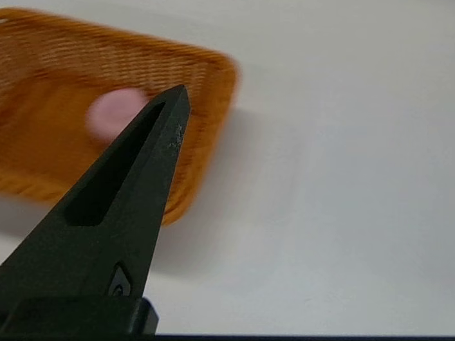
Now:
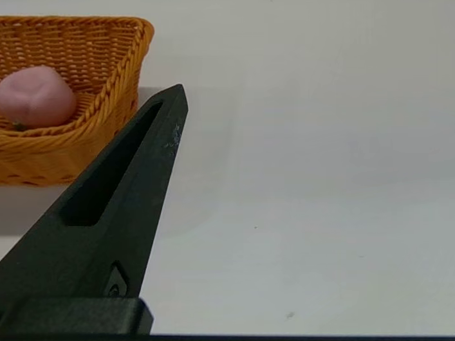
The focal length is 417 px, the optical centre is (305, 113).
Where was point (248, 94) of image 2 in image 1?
[315, 141]
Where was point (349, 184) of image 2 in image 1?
[392, 279]
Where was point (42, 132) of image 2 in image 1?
hidden
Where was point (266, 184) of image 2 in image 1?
[320, 261]
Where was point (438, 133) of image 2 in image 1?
out of view
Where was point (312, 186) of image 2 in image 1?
[359, 273]
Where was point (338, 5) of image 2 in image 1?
[422, 22]
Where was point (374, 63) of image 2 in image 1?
[444, 123]
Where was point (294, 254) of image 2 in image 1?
out of view
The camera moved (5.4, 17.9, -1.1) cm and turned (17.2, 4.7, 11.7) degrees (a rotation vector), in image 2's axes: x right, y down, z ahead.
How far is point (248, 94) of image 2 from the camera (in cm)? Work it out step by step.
In image 1: (315, 141)
Lens distortion: small
With the camera's turn undone = (315, 141) rotated by (-17.2, -4.7, -11.7) degrees = (300, 273)
Shift in y = 273 - 94 = 179 px
Pixels from centre = 273 - 113 = 160 px
Depth = (focal length × move down - pixels from centre × move ahead) / shift = (417 × 17.9 - 160 × (-1.1)) / 179 = (7464.3 - (-176)) / 179 = 7640.3 / 179 = 42.7 cm
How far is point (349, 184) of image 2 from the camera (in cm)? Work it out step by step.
In image 1: (392, 279)
Lens distortion: small
With the camera's turn undone = (392, 279) rotated by (-17.2, -4.7, -11.7) degrees = (420, 420)
Shift in y = 420 - 184 = 236 px
Pixels from centre = 420 - 113 = 307 px
Depth = (focal length × move down - pixels from centre × move ahead) / shift = (417 × 17.9 - 307 × (-1.1)) / 236 = (7464.3 - (-337.7)) / 236 = 7802 / 236 = 33.1 cm
